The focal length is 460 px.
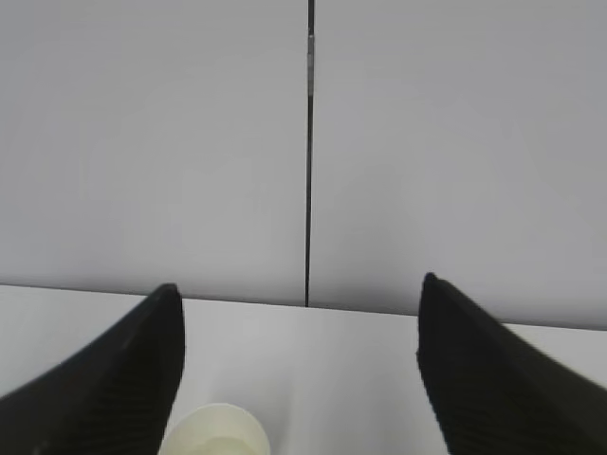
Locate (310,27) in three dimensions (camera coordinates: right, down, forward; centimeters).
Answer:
(0.3, -11.9, 30.2)

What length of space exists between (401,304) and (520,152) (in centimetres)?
21.0

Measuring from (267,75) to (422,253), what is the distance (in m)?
0.223

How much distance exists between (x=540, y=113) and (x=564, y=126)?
0.023 metres

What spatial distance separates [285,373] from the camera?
42.9 centimetres

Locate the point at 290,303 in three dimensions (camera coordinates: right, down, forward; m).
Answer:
(-0.016, 0.102, 0.508)

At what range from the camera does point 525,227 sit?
0.410 m

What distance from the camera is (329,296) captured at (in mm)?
494

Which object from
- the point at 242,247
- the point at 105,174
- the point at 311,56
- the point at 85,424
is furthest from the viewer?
the point at 242,247

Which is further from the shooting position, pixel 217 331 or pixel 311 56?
pixel 217 331

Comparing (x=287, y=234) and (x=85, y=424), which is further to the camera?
(x=287, y=234)

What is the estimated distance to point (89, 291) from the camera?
51.9cm

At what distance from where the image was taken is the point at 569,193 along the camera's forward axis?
38.0 centimetres

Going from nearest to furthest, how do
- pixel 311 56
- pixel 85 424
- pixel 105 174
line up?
pixel 85 424 → pixel 311 56 → pixel 105 174

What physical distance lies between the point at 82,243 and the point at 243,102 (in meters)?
0.242

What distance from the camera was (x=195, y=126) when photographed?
0.360 meters

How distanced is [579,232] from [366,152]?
20.8 centimetres

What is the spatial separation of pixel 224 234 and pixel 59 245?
172 mm

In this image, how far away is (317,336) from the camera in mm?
456

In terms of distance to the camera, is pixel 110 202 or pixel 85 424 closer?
pixel 85 424

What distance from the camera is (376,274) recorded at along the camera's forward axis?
0.465 metres

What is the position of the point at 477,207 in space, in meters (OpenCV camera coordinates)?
(0.146, -0.003, 0.396)

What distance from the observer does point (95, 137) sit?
375 millimetres
